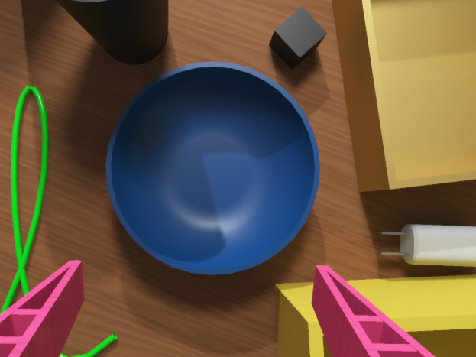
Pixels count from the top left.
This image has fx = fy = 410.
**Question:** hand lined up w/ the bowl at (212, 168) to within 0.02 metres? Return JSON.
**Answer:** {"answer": true}

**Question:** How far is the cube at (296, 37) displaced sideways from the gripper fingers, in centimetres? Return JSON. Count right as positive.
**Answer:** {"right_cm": 6.0}

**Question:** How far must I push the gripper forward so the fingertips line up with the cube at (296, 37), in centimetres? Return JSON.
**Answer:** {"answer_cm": 15.6}

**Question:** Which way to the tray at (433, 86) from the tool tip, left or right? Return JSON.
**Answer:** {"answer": "right"}

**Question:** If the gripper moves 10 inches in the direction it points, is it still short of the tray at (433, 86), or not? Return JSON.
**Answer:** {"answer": false}

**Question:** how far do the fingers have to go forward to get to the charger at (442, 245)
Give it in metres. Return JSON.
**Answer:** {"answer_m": 0.112}

